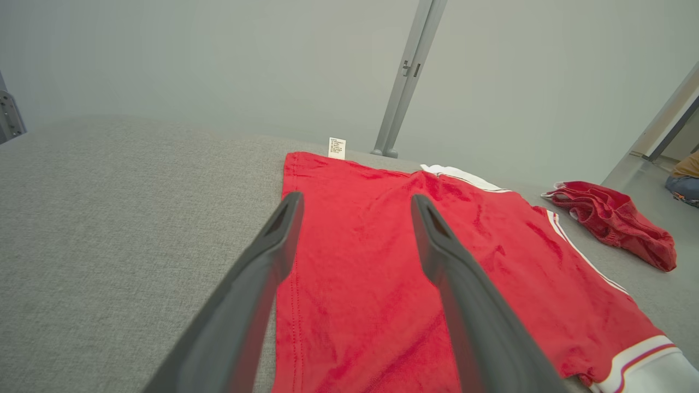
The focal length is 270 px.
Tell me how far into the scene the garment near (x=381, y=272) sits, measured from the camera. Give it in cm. 24.3
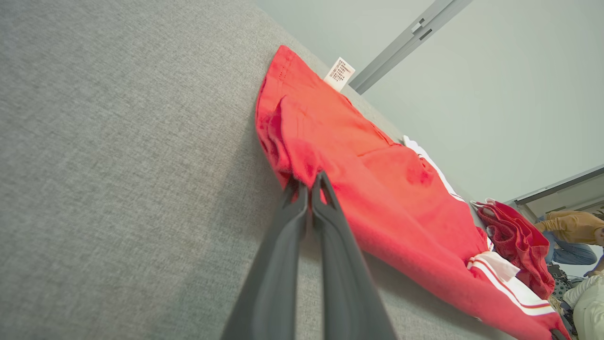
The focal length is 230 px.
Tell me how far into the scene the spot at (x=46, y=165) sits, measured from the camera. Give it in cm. 9.0
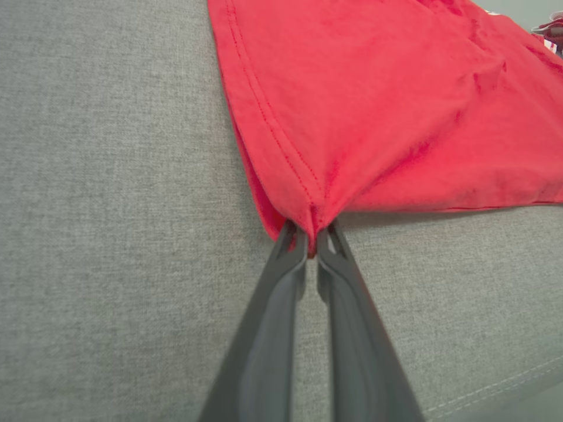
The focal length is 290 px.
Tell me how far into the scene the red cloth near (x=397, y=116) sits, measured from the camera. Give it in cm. 17.1
